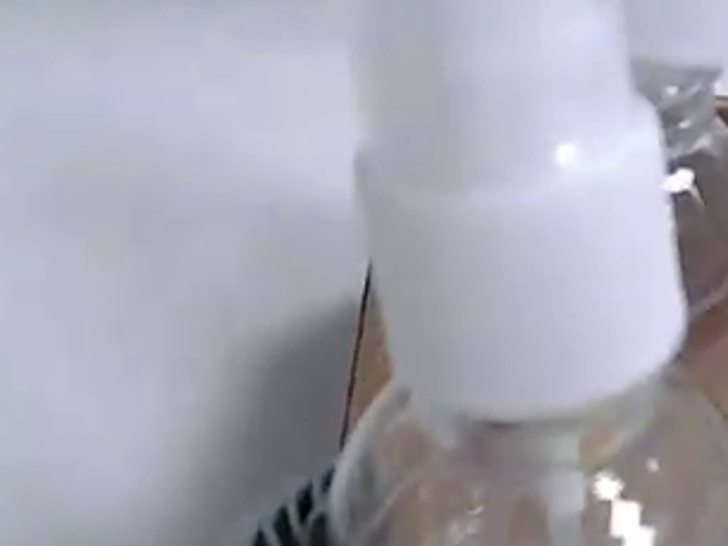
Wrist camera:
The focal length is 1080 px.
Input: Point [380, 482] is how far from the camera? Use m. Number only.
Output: 0.106
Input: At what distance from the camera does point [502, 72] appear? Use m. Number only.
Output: 0.080
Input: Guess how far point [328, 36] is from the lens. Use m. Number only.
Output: 0.369
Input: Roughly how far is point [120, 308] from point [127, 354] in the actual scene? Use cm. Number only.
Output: 1.6
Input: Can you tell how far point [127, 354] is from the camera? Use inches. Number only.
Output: 10.1
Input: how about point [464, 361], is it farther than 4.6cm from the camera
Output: yes
